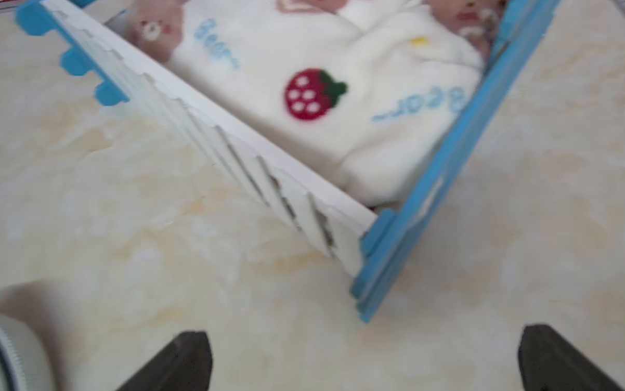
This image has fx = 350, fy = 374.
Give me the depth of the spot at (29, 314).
28.1 centimetres.
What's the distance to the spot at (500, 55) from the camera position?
18.1 centimetres.
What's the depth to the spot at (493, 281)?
22.7 centimetres.
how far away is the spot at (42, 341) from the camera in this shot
27.1 centimetres.
